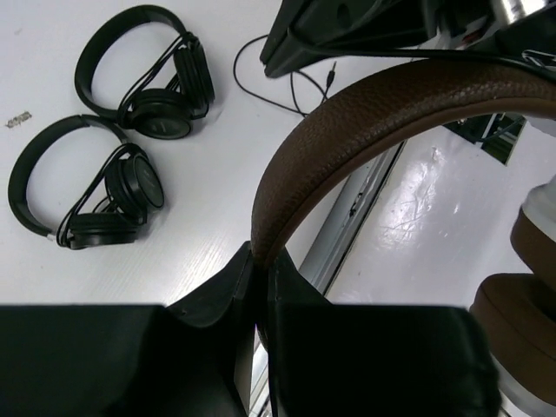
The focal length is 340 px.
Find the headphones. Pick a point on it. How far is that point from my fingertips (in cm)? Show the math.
Where the fingertips would meet: pixel (264, 249), depth ~ 14.9 cm
Headphones: pixel (162, 113), depth ~ 36.0 cm
Forward = object depth - fingertip depth = 36.0 - 14.9 = 21.1 cm
Right of the fingertips ~ -11.6 cm
Down from the fingertips ~ -12.1 cm
Total distance = sqrt(forward**2 + right**2 + down**2) = sqrt(21.1**2 + (-11.6)**2 + (-12.1)**2) = 26.9 cm
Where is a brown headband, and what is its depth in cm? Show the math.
Location: (408, 99)
Edge pixels: (253, 204), (516, 69)
Size in pixels = sqrt((516 - 253)**2 + (204 - 69)**2) = 296 px
Actual size ~ 8.6 cm
Depth = focal length * actual size / size in pixels = 340 * 8.6 / 296 = 9.9 cm
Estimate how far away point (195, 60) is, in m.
0.366
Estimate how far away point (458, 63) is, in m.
0.095
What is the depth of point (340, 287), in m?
0.406
